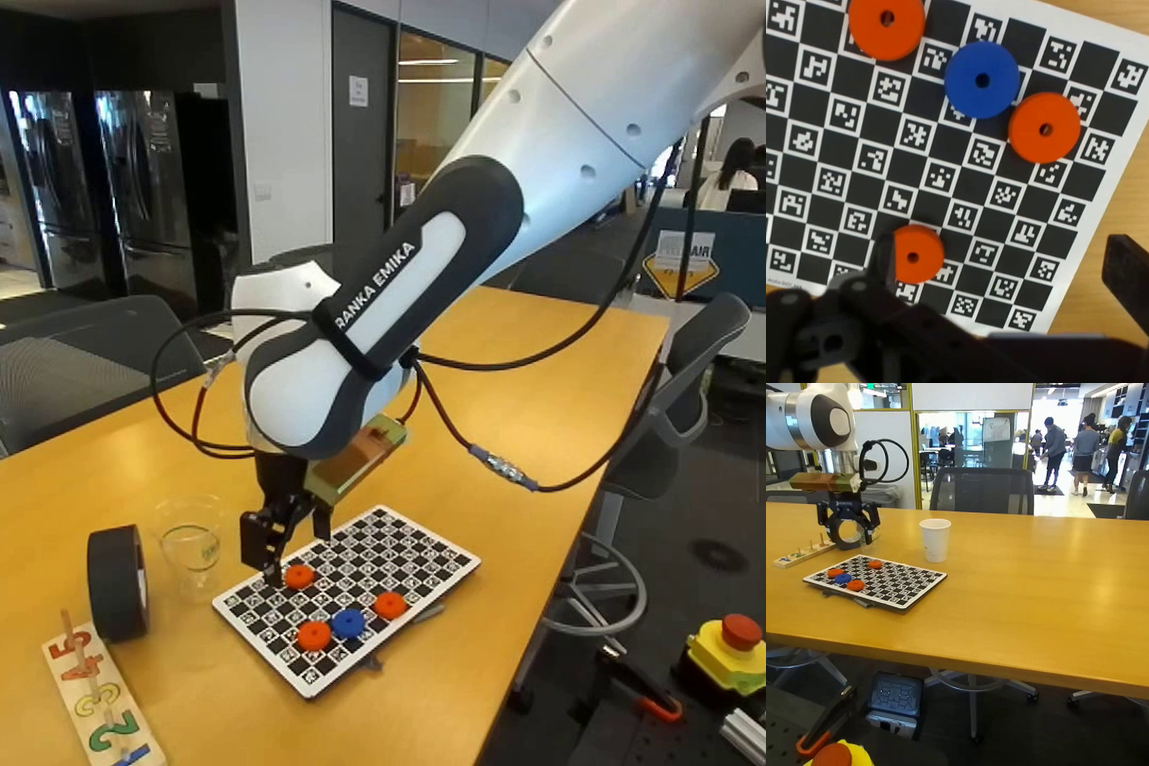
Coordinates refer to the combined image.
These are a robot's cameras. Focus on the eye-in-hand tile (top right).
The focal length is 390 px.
measured depth of the blue disc located at (979,61): 19.3 cm
grip width for the blue disc located at (979,61): 3.8 cm
